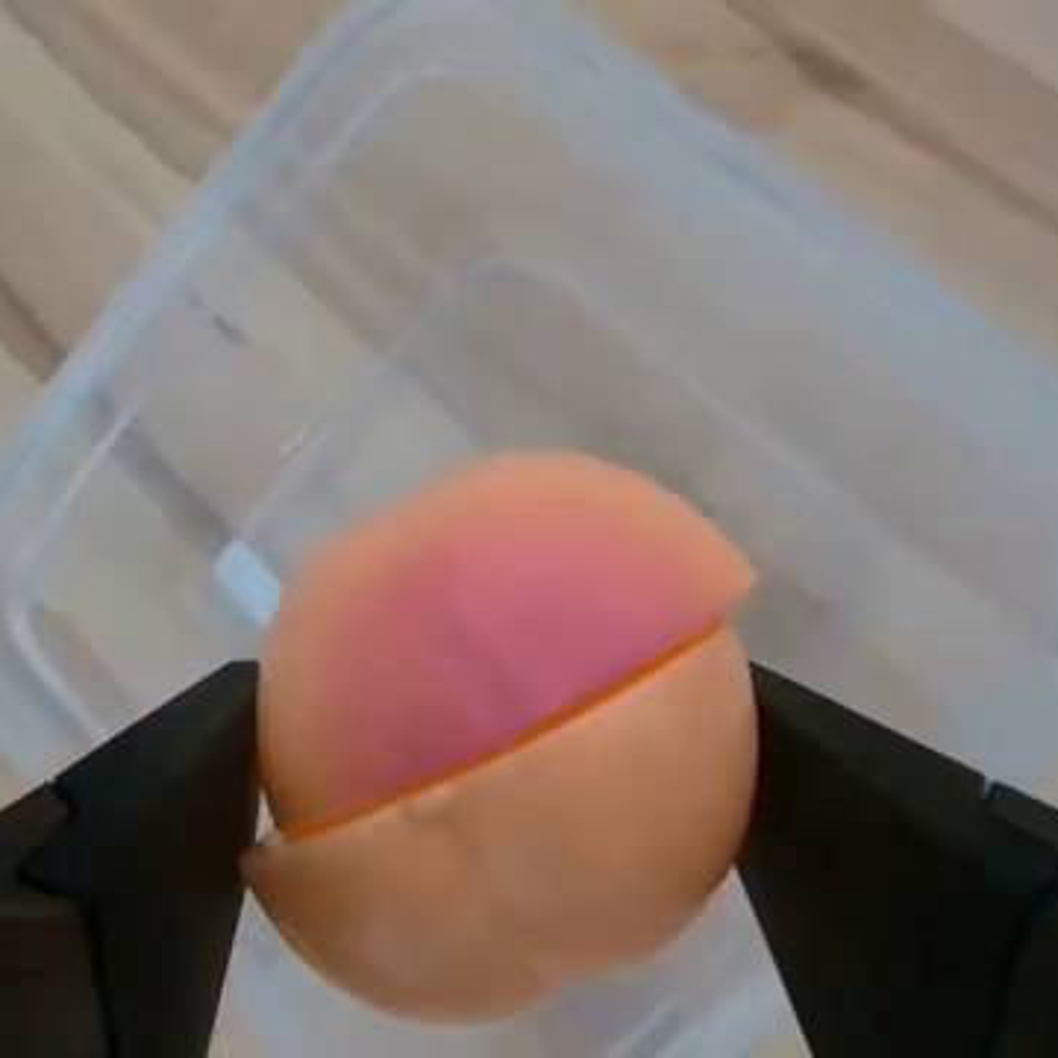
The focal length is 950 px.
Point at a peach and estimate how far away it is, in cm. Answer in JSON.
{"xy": [501, 730], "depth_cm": 7.9}
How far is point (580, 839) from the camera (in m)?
0.079
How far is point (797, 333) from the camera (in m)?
0.226
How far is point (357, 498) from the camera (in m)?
0.252
